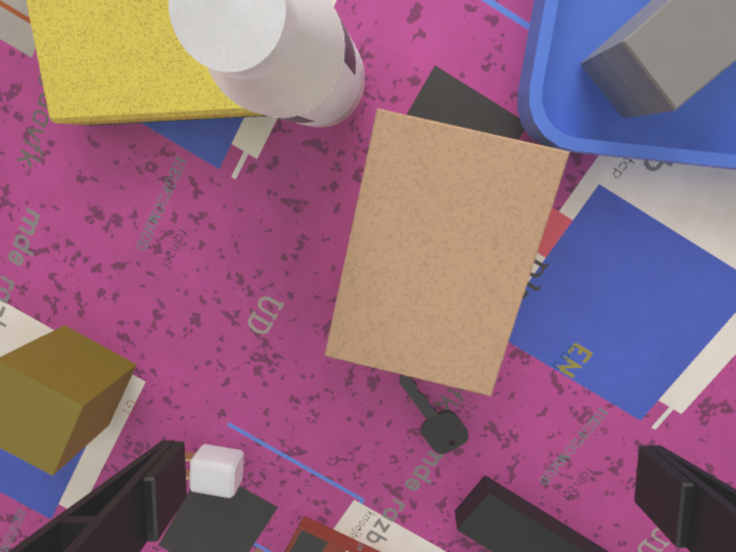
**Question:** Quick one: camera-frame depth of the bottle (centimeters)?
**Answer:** The bottle has a depth from the camera of 12.5 cm.

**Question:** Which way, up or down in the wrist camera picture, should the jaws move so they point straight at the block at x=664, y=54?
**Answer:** From the wrist cam's viewpoint, getting the tool on the block at x=664, y=54 means going up.

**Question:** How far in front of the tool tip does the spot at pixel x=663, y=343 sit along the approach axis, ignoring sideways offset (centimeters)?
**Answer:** Depth-wise, along the approach, the spot at pixel x=663, y=343 lies in front of the fingers by 14.2 cm.

